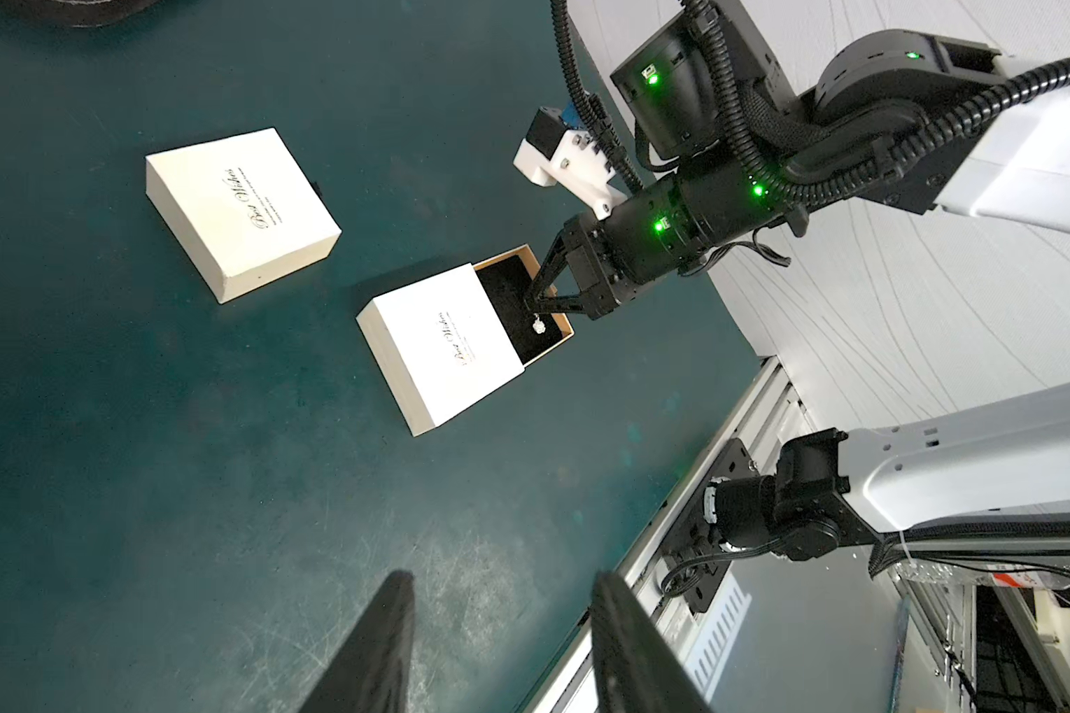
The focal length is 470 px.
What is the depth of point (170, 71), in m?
0.32
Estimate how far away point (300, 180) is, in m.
0.31
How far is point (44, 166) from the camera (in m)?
0.26
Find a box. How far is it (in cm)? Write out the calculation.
Pixel: (230, 192)
Endpoints: (180, 243), (298, 166)
Apparent span = sqrt((298 - 180)^2 + (243 - 166)^2) = 141 px
True span ≈ 8.2 cm
Distance = focal length * true span / apparent span = 470 * 8.2 / 141 = 27.3 cm
